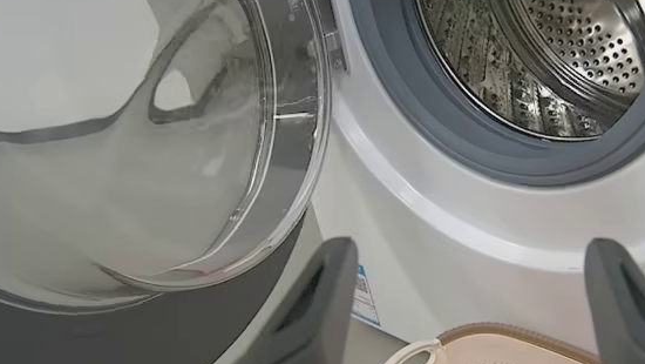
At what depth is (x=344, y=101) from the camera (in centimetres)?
65.0

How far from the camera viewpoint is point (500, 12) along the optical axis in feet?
2.745

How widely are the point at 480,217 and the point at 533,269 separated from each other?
80 mm

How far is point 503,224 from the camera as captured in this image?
551mm

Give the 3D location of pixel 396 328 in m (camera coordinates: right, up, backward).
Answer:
(0.096, -0.195, -0.760)

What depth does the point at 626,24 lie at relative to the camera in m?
0.721

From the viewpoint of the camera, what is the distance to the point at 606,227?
0.461m

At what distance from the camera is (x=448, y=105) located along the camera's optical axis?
1.962ft

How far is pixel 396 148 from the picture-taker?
24.43 inches

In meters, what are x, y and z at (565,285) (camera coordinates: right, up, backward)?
(0.222, -0.097, -0.501)

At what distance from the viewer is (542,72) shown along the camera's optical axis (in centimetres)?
80.5

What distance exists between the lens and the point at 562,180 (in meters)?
0.475

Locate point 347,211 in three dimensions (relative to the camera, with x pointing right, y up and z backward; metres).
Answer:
(0.030, -0.037, -0.717)
